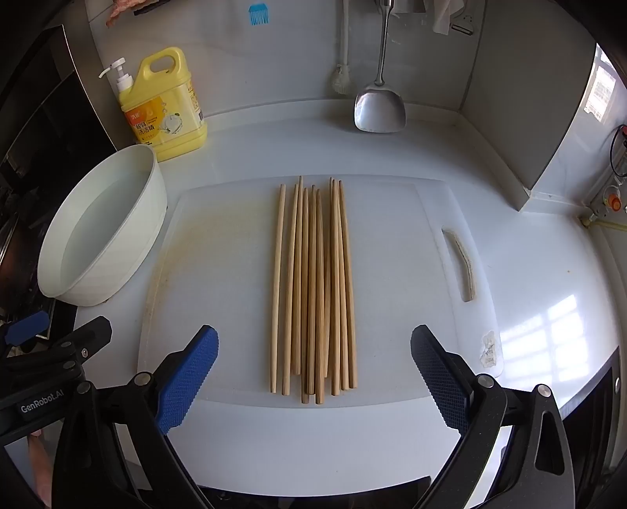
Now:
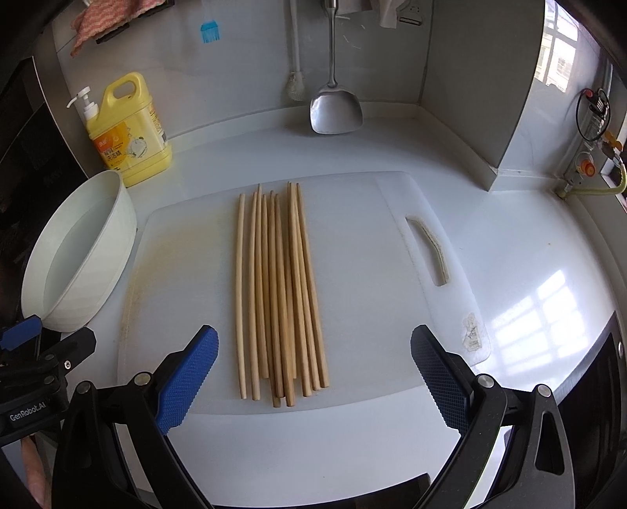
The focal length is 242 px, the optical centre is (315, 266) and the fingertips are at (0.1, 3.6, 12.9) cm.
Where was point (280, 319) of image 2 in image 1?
[316, 318]
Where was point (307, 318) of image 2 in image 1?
[343, 320]
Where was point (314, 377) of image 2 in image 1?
[343, 377]
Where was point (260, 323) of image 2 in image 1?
[296, 320]
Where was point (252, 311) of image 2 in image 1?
[289, 308]
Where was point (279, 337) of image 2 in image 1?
[314, 335]
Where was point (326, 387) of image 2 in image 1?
[354, 388]
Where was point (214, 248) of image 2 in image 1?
[252, 238]
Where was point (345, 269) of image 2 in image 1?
[382, 275]
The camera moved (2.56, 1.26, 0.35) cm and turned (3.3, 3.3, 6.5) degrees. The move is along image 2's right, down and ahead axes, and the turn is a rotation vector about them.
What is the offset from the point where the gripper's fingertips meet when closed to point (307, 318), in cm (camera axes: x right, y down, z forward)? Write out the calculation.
Same point in image 1: (343, 320)
Lens distortion: small
With the camera's turn undone = (343, 320) rotated by (-3.3, -3.3, -6.5) degrees = (336, 332)
Shift in x = 336 − 307 = 29 px
Pixels from centre = 336 − 315 = 21 px
Depth = (focal length × move right − pixels from centre × move ahead) ÷ shift = (242 × 2.56 − 21 × 0.35) ÷ 29 = (619.52 − 7.35) ÷ 29 = 612.17 ÷ 29 = 21.1 cm
Right of the camera = (x − centre x) × depth ÷ focal length = (307 − 315) × 21.1 ÷ 242 = -0.7 cm
Down from the camera = (y − centre y) × depth ÷ focal length = (318 − 266) × 21.1 ÷ 242 = 4.5 cm
From the fingertips = (right, down, depth) − fingertips = (-0.7, 4.5, 21.1) − (0.1, 3.6, 12.9) = (-0.8, 0.9, 8.2) cm
Between the fingers? no
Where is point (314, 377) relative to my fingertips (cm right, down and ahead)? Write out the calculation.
Same point in image 1: (343, 377)
Lens distortion: too large to triangulate
Depth ≈ 18.0 cm
Right of the camera ≈ -0.1 cm
Down from the camera ≈ 8.9 cm
From the fingertips = (right, down, depth) − fingertips = (-0.1, 8.9, 18.0) − (0.1, 3.6, 12.9) = (-0.2, 5.3, 5.1) cm
Between the fingers? no
